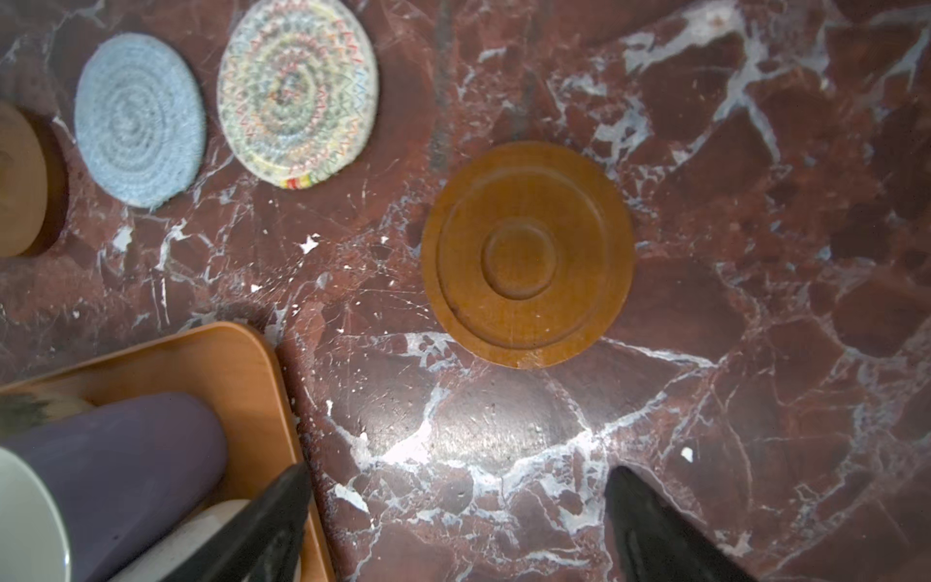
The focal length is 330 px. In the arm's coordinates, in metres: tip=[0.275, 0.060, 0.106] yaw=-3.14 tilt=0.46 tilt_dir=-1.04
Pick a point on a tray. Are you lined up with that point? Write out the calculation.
Tray: pixel (218, 362)
Spot straight below the gripper: (491, 372)
Offset right in the picture: about -0.189 m
Offset up in the picture: about -0.004 m
Picture right, in the arm's axes = (cos(yaw), sin(yaw)) = (cos(-3.14), sin(-3.14)) = (-1.000, -0.002)
Picture up, in the arm's axes = (-sin(yaw), cos(yaw)) = (0.002, -1.000)
Move = offset right * picture right + offset up * picture up = -0.189 * (-1.000, -0.002) + (-0.004) * (0.002, -1.000) = (0.189, 0.004) m
New position = tip + move = (0.275, 0.060) + (0.189, 0.004) = (0.464, 0.064) m
Length of the move = sqrt(0.189^2 + 0.004^2) = 0.189 m
Lined up (within 0.02 m)? 0.189 >= 0.02, so no
